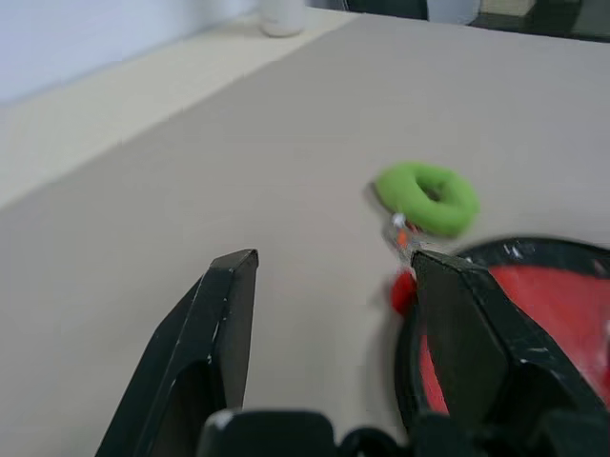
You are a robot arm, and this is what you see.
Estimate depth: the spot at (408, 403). 0.176 meters
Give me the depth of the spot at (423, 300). 0.100 meters
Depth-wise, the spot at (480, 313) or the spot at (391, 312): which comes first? the spot at (480, 313)
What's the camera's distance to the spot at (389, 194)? 0.280 meters
